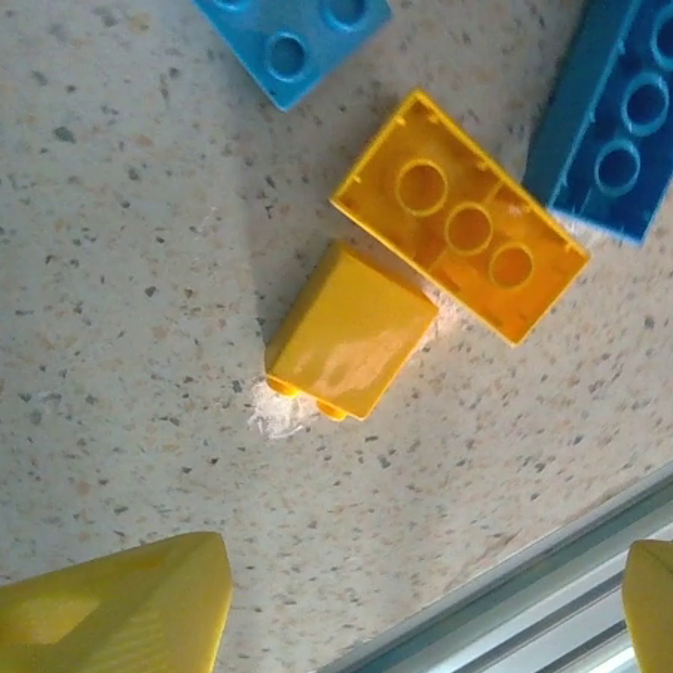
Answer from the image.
Counting the upturned yellow brick at pixel column 461, row 216 and the small yellow brick at pixel column 351, row 332, how many lie further right in the image than the small yellow brick at pixel column 351, row 332: one or none?
(A) none
(B) one
(B) one

If you scanned the image starting at its right edge, which would you reach last, the upturned yellow brick at pixel column 461, row 216 or the small yellow brick at pixel column 351, row 332?
(A) the small yellow brick
(B) the upturned yellow brick
(A) the small yellow brick

